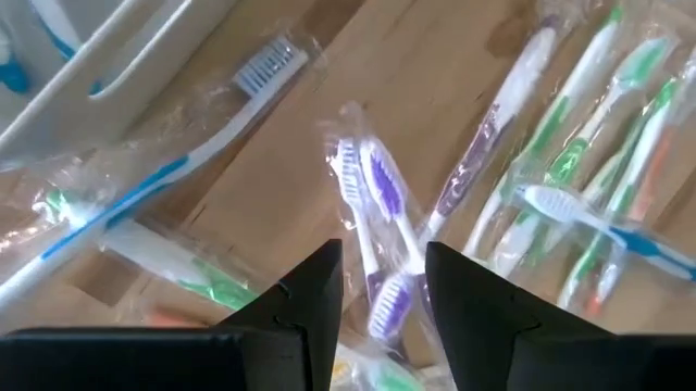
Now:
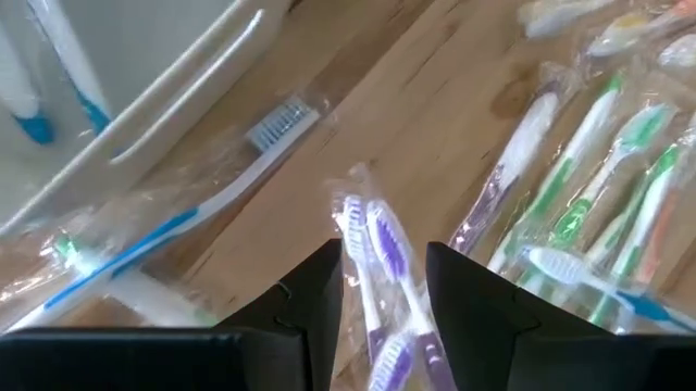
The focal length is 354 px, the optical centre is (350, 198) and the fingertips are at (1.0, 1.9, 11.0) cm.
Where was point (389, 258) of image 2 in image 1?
[385, 197]
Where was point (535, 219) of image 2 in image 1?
[532, 158]
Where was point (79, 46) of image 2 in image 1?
out of view
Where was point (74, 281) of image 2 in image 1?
[69, 232]
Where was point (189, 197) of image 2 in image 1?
[178, 145]
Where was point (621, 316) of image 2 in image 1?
[614, 253]
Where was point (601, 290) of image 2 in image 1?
[596, 227]
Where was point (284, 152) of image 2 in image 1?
[274, 96]
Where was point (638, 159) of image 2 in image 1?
[636, 95]
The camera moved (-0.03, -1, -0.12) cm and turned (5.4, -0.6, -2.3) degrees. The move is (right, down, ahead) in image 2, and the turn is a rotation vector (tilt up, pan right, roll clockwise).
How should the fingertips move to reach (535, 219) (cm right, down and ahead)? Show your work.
Same point in image 1: (532, 158)
Lens distortion: small
With the camera's turn undone = (532, 158) rotated by (-5.4, 0.6, 2.3) degrees = (537, 199)
Parallax in y = 199 - 219 = -20 px
Pixels from centre = 199 - 198 = 1 px
Depth = (focal length * move down - pixels from centre * move ahead) / parallax = (354 * (-1) - 1 * (-0.12)) / (-20) = (-354 - (-0.12)) / (-20) = -353.88 / (-20) = 17.7 cm
Right of the camera: about 9.4 cm
Down from the camera: about 1.1 cm
Offset = (right, down, depth) - fingertips = (9.4, 1.1, 17.7) - (1.0, 1.9, 11.0) = (8.4, -0.8, 6.7) cm
Would the fingertips close on that exact spot? no
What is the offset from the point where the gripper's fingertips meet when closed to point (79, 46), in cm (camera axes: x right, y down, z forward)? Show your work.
Same point in image 1: out of view, so can't triangulate
Depth by eye: about 12.4 cm
Right of the camera = (x - centre x) * depth / focal length = (79 - 350) * 12.4 / 354 = -9.5 cm
Down from the camera = (y - centre y) * depth / focal length = (46 - 198) * 12.4 / 354 = -5.3 cm
Offset = (right, down, depth) - fingertips = (-9.5, -5.3, 12.4) - (1.0, 1.9, 11.0) = (-10.5, -7.2, 1.4) cm
Would the fingertips close on that exact spot? no
